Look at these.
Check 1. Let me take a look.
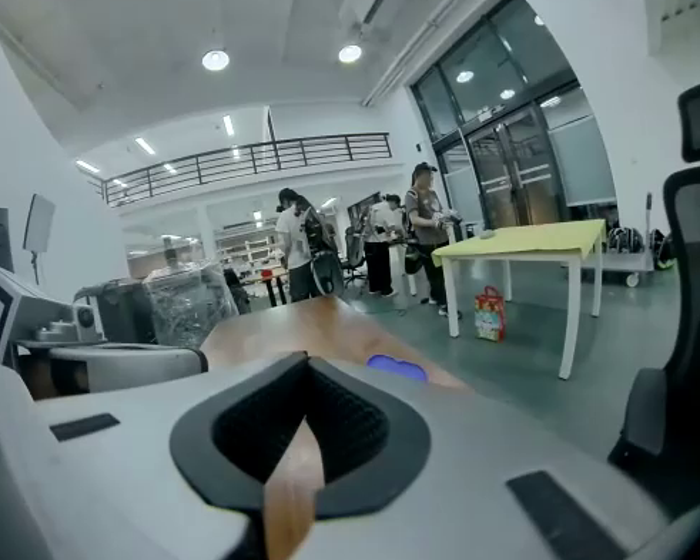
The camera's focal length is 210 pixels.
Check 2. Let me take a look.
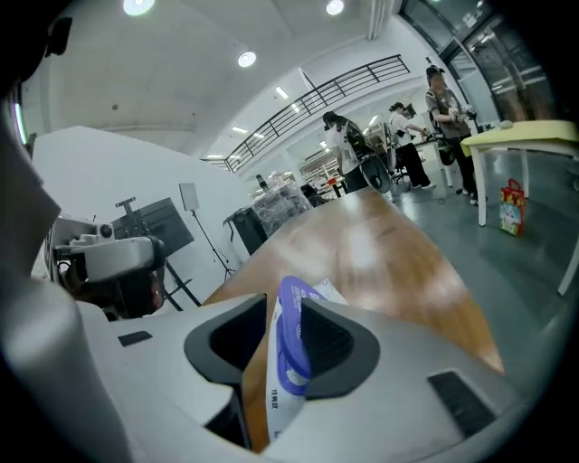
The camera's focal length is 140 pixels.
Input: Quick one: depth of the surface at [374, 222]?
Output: 0.34 meters
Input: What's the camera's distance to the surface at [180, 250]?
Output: 1.58 meters
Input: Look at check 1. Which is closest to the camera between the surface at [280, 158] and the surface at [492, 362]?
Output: The surface at [492, 362]
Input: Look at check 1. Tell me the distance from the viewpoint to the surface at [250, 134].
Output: 5.10 meters
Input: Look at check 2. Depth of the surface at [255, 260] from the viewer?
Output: 0.54 meters
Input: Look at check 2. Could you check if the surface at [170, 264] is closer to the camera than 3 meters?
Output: Yep
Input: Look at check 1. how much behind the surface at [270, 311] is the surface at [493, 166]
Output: 2.68 meters
